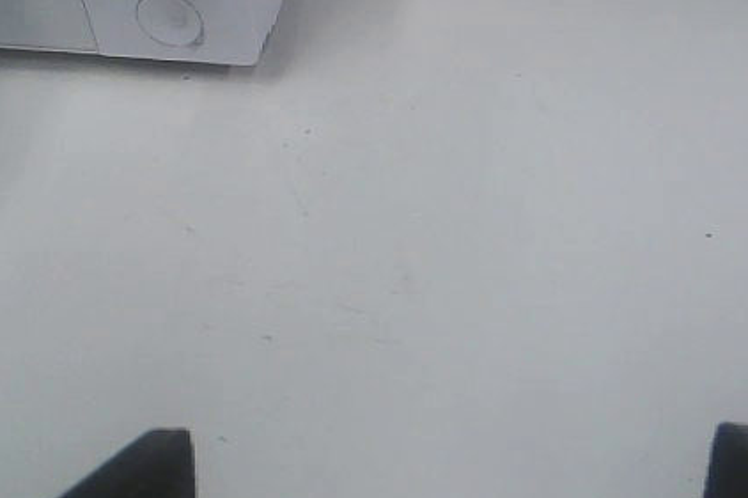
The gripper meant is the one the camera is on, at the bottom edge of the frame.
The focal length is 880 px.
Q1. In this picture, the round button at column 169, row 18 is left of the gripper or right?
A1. left

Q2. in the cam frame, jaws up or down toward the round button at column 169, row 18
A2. up

